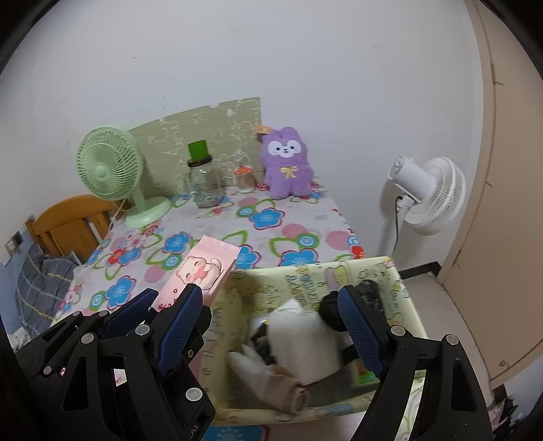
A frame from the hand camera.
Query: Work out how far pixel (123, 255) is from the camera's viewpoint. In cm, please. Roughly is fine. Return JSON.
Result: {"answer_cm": 44}
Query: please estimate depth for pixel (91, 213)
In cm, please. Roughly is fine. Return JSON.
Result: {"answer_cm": 65}
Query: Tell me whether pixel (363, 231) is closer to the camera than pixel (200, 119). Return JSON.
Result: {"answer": false}
